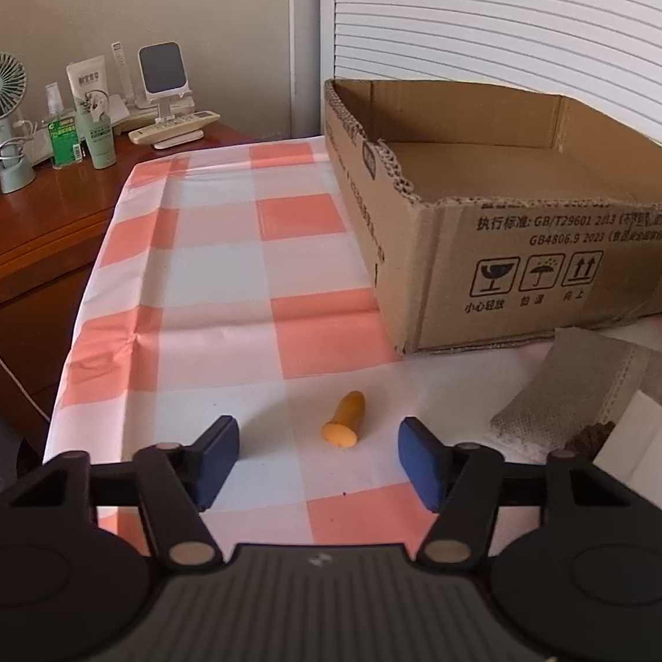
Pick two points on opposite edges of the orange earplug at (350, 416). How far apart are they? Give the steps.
Real size ≈ 2.3 cm
Edges: (333, 444), (364, 397)
Size in the image = √((364 − 333)² + (444 − 397)²) = 56 px
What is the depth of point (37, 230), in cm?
40.6
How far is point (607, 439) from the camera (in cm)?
11.9
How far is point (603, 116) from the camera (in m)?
0.301
